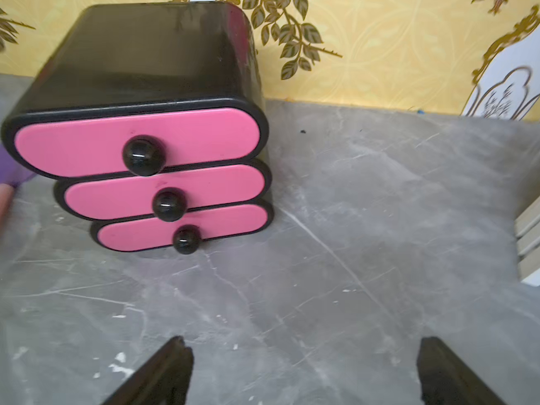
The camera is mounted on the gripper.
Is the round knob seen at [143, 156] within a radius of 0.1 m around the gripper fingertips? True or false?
false
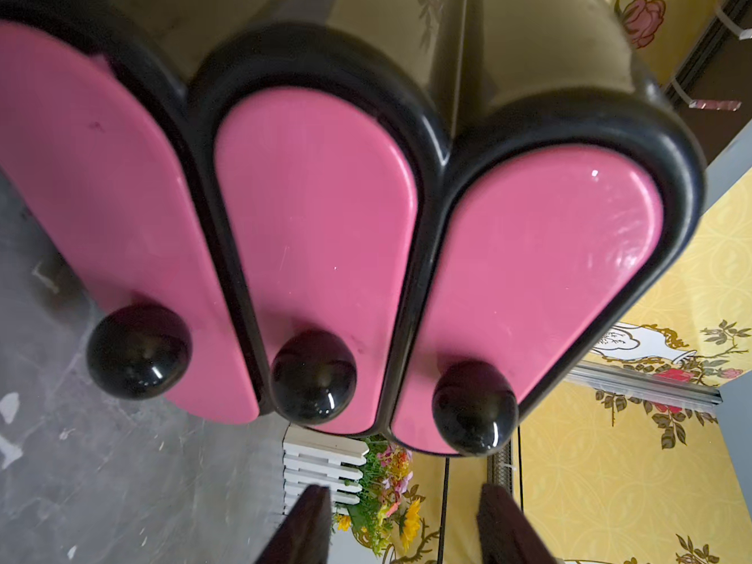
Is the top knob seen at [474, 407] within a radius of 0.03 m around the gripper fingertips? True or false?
false
